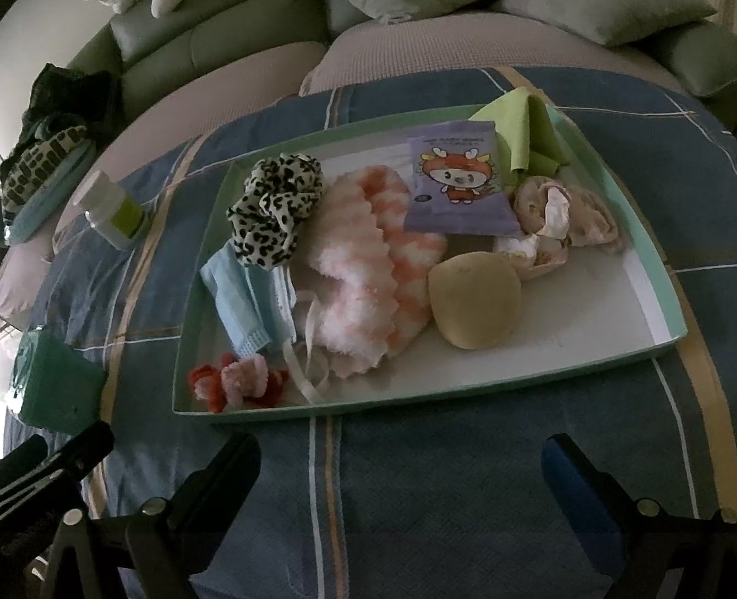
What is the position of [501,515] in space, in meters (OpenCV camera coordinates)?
(0.060, 0.098, 0.124)

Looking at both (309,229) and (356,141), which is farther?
(356,141)

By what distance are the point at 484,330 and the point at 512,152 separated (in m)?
0.115

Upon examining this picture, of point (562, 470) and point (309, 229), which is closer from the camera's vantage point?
point (562, 470)

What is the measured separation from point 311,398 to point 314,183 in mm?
124

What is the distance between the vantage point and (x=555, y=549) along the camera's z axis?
106 mm

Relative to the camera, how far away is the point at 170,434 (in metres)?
0.190

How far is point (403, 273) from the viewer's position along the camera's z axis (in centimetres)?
17.4

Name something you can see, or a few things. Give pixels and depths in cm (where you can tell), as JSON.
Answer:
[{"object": "green cloth", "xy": [524, 129], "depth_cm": 17.8}, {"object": "blue face mask", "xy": [243, 300], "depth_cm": 19.3}, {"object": "beige puff", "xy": [475, 300], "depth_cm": 15.9}, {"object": "leopard-print scrunchie", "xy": [273, 208], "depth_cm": 16.9}, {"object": "white bottle", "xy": [110, 206]}, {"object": "teal wipes box", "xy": [56, 382]}]

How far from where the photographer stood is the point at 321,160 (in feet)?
0.959

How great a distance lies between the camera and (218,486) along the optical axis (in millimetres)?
76

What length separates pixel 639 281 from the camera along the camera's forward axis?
0.522ft

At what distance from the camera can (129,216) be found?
31.3 centimetres

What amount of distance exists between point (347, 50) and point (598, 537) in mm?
747

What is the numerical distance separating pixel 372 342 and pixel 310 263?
5.7 cm

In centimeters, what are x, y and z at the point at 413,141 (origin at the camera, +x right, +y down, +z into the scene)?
(2.9, -11.0, 21.6)

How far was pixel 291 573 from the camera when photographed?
0.418ft

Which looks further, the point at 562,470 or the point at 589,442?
the point at 589,442
